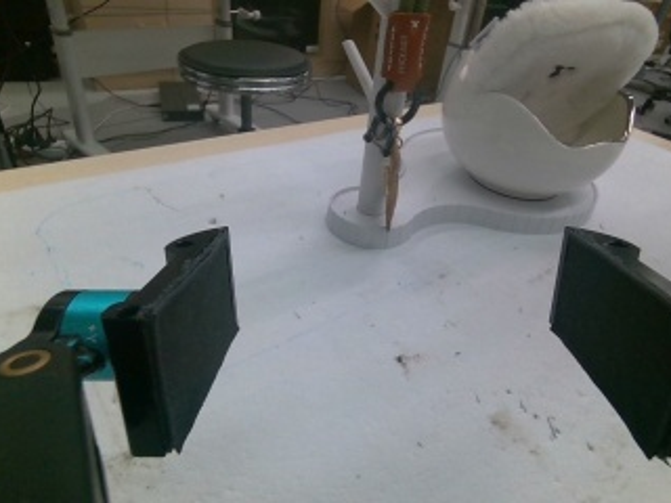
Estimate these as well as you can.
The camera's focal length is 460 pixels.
> Checking: how far is the point at (x=477, y=457) from my camera right now, in cm? Leave out the unit.
18.2
> What's the as-the-crow-flies distance from the post at (x=372, y=158) to the point at (x=477, y=457), in cm? Leave out the unit.
17.8
> How far does the camera sit from the post at (x=372, y=158), in cm? Leave out the unit.
28.4
> I need to know: is the point at (x=630, y=252) over 6 cm from the camera? (yes/no)
yes
> I want to know how far the point at (x=200, y=112) is from the camera. In cm, please. Leave out the unit.
210.6
> distance from camera to the point at (x=313, y=271), in cm? Leave out the unit.
27.0
> How far away does the point at (x=181, y=55) sit from the point where this was shot, in cm? Leave out the unit.
107.1
> Let me know whether the point at (x=399, y=403) is farther from the camera than 11 cm. (yes/no)
yes
